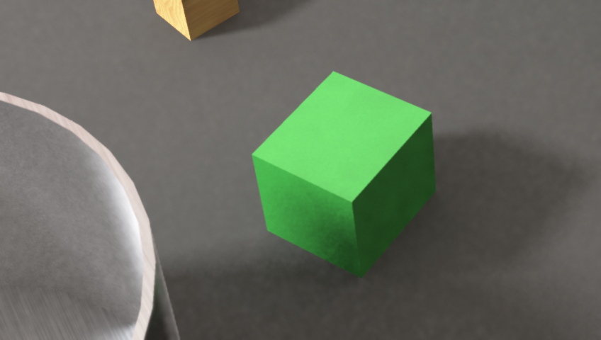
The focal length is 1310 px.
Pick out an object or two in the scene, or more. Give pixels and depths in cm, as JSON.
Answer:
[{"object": "block", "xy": [346, 172], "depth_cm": 42.6}]

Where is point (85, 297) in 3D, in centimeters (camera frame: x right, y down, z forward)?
(-7.3, 4.3, 44.6)

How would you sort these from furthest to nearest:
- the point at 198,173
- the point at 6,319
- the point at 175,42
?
the point at 175,42 → the point at 198,173 → the point at 6,319

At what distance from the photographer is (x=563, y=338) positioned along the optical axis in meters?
0.420

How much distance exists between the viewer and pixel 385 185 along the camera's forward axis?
17.05 inches

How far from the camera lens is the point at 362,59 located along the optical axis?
1.708 feet

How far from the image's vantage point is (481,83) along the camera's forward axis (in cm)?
50.4

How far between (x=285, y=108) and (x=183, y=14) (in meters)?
0.062

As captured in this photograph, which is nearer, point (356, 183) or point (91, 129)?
point (356, 183)

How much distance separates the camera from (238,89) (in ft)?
1.695

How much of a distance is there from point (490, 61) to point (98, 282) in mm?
179

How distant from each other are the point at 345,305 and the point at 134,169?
10.5 centimetres

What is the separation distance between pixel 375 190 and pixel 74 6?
19.8cm

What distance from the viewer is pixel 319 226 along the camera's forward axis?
440mm

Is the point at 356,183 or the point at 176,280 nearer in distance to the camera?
the point at 356,183

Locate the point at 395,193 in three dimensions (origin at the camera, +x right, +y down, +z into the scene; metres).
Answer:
(0.032, 0.008, 0.442)

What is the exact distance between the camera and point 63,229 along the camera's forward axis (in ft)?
1.382

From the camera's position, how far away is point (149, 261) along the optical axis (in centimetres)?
33.7
